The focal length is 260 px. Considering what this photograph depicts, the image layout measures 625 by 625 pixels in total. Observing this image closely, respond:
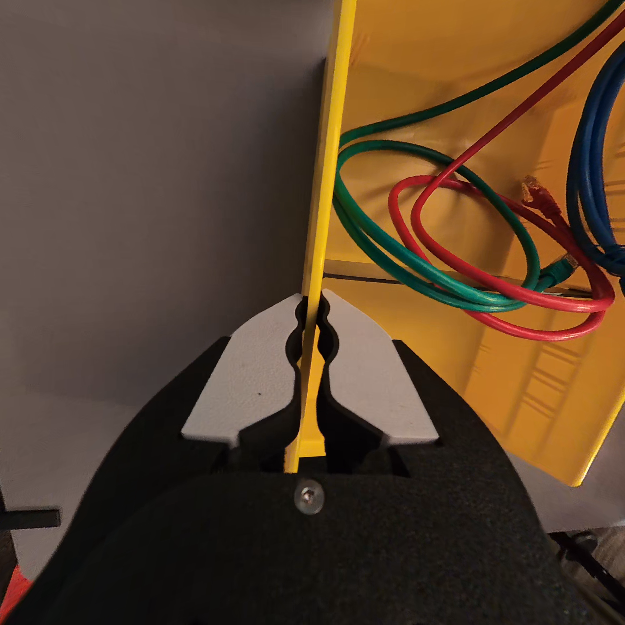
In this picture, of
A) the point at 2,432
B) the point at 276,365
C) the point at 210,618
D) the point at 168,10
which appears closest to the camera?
the point at 210,618

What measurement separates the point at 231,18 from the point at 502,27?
0.153 metres

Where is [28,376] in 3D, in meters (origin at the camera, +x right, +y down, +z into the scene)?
(-0.215, 0.049, 0.199)

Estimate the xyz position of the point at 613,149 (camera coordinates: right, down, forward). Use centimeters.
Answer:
(19.1, -10.4, 16.7)

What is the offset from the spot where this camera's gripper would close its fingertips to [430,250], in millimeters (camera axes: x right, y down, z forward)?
(73, -29, 15)

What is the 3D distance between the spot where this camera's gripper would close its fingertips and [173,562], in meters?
0.115

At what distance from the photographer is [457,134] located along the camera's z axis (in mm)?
193

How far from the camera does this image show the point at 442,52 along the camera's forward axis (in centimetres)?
15.7

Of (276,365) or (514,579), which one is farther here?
(276,365)

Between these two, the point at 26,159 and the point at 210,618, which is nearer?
the point at 210,618

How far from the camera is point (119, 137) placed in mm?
165

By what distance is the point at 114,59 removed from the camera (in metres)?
0.154

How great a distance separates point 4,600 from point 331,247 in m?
1.675

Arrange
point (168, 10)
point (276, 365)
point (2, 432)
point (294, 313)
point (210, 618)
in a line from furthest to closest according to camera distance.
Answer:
point (2, 432) → point (168, 10) → point (294, 313) → point (276, 365) → point (210, 618)

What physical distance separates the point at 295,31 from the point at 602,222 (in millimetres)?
209

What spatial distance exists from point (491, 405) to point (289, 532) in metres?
0.264

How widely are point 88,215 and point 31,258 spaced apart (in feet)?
0.160

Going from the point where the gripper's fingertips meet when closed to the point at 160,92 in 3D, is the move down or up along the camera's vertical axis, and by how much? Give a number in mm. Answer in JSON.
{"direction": "up", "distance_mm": 128}

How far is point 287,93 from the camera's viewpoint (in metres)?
0.174

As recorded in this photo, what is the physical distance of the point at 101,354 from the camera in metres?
0.203

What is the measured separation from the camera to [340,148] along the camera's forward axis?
18.4 cm

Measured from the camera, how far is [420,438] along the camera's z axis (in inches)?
2.51

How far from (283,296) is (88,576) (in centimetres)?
18.3

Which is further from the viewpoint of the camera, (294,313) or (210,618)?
(294,313)

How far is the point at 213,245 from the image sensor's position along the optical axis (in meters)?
0.194

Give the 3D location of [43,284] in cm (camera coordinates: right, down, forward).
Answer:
(-18.7, -1.9, 18.3)

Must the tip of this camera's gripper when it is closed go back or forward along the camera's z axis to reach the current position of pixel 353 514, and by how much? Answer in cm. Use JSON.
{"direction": "back", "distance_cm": 9.7}
